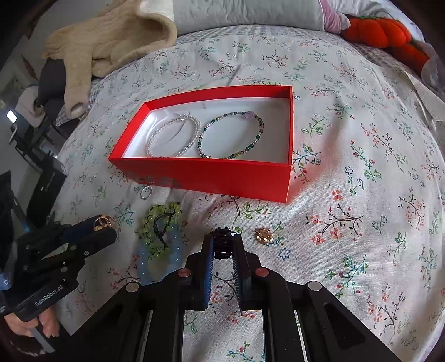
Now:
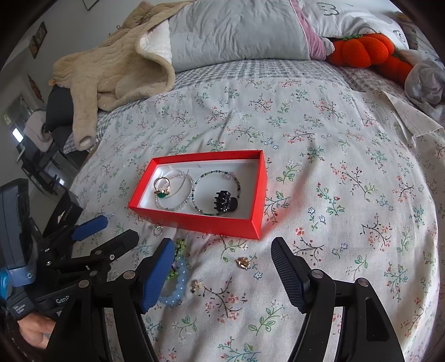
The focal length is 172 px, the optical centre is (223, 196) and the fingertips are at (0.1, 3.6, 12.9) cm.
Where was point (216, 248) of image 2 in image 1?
[226, 213]
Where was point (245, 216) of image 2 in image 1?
[275, 159]
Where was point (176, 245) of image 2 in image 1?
[169, 209]
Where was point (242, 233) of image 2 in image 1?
[263, 193]
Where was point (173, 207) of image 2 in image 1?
[169, 155]
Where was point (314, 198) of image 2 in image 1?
[349, 156]
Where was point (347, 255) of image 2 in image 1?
[388, 231]
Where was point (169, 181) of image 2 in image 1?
[165, 126]
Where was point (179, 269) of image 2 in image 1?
[171, 244]
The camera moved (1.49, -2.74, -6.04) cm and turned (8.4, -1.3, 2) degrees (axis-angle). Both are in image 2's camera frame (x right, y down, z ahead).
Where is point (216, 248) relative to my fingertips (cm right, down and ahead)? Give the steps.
Match in image 1: (226, 213)
Lens distortion: small
Corrected for the turn = (226, 213) rotated by (-8.4, 1.3, -2) degrees = (231, 239)
Parallax in x = 231 - 216 = 15 px
Pixels from centre = 231 - 223 = 8 px
Depth = (focal length * move right - pixels from centre * move ahead) / parallax = (172 * 1.49 - 8 * (-6.04)) / 15 = (256.28 - (-48.32)) / 15 = 304.6 / 15 = 20.3 cm
Right of the camera: about -0.8 cm
Down from the camera: about 6.4 cm
Offset = (right, down, depth) - fingertips = (-0.8, 6.4, 20.3) - (0.1, 3.6, 12.9) = (-0.9, 2.8, 7.4) cm
Between the fingers? no
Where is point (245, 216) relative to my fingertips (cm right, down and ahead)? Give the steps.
Match in image 1: (275, 159)
Lens distortion: small
Corrected for the turn = (275, 159) rotated by (-8.4, 1.3, -2) degrees = (277, 183)
Parallax in y = 183 - 216 = -33 px
Pixels from centre = 183 - 196 = -13 px
Depth = (focal length * move down - pixels from centre * move ahead) / parallax = (172 * (-2.74) - (-13) * (-6.04)) / (-33) = (-471.28 - 78.52) / (-33) = -549.8 / (-33) = 16.7 cm
Right of the camera = (x - centre x) * depth / focal length = (245 - 223) * 16.7 / 172 = 2.1 cm
Down from the camera = (y - centre y) * depth / focal length = (216 - 196) * 16.7 / 172 = 1.9 cm
Offset = (right, down, depth) - fingertips = (2.1, 1.9, 16.7) - (0.1, 3.6, 12.9) = (2.0, -1.7, 3.8) cm
Between the fingers? no
